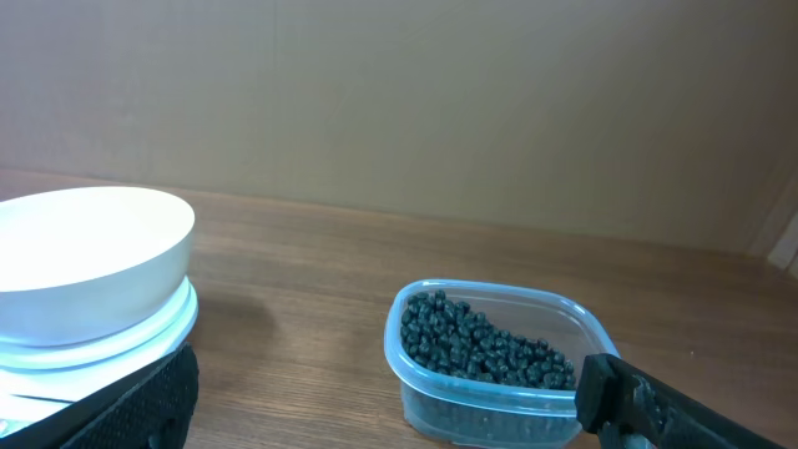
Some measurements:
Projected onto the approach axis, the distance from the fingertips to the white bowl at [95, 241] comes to 25.6 centimetres.
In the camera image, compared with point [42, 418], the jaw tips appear higher.
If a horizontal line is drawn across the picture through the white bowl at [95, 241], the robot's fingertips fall below it.
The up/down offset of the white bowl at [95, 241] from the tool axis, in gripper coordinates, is 9.7 centimetres down.
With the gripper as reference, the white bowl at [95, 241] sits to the left.
